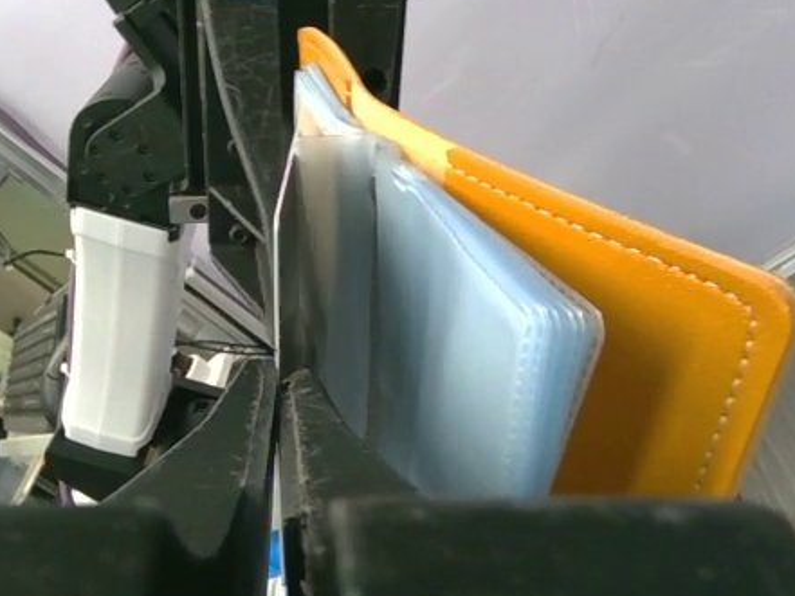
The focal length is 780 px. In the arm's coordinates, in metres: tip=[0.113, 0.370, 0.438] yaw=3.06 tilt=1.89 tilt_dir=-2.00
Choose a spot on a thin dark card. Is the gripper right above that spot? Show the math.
Thin dark card: pixel (300, 260)
Going straight down, the gripper lands: below the image
Gap right in the image ~ 0.019 m
Gap up in the image ~ 0.012 m
Image right, in the arm's axes = (cos(yaw), sin(yaw)) = (cos(3.06), sin(3.06)) = (-0.997, 0.082)
Image up, in the arm's axes = (-sin(yaw), cos(yaw)) = (-0.082, -0.997)
Move = gap right * image right + gap up * image up = 0.019 * (-0.997, 0.082) + 0.012 * (-0.082, -0.997) = (-0.020, -0.010) m
New position = tip + move = (0.113, 0.370) + (-0.020, -0.010) = (0.093, 0.360) m
Length of the move = sqrt((-0.020)**2 + (-0.010)**2) = 0.022 m
Lined up (within 0.02 m)? 0.022 >= 0.02, so no
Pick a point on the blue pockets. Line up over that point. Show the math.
Blue pockets: pixel (462, 334)
Going straight down, the gripper lands: below the image
Gap right in the image ~ 0.039 m
Gap up in the image ~ -0.034 m (measured in the arm's xy plane; from this camera angle, the point appears above the landing spot)
Image right, in the arm's axes = (cos(yaw), sin(yaw)) = (cos(3.06), sin(3.06)) = (-0.997, 0.082)
Image up, in the arm's axes = (-sin(yaw), cos(yaw)) = (-0.082, -0.997)
Move = gap right * image right + gap up * image up = 0.039 * (-0.997, 0.082) + (-0.034) * (-0.082, -0.997) = (-0.036, 0.037) m
New position = tip + move = (0.113, 0.370) + (-0.036, 0.037) = (0.077, 0.407) m
Length of the move = sqrt((-0.036)**2 + 0.037**2) = 0.052 m
Lined up before moving (within 0.02 m)? 0.052 >= 0.02, so no
